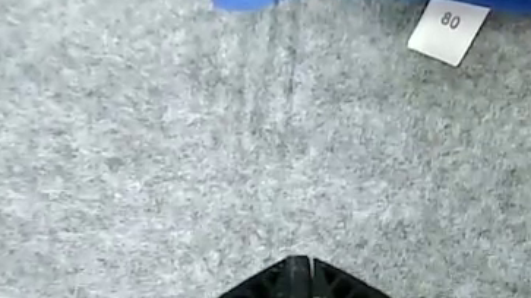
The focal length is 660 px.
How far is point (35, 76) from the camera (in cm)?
16.0
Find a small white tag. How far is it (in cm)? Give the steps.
Location: (449, 22)
Endpoints: (422, 14), (471, 40)
Apparent size = √((471 − 422)² + (40 − 14)²) = 55 px
Physical size ≈ 1.4 cm
Depth = focal length × physical size / apparent size = 660 × 1.4 / 55 = 16.8 cm
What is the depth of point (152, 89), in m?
0.163
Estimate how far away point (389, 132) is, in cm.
17.1
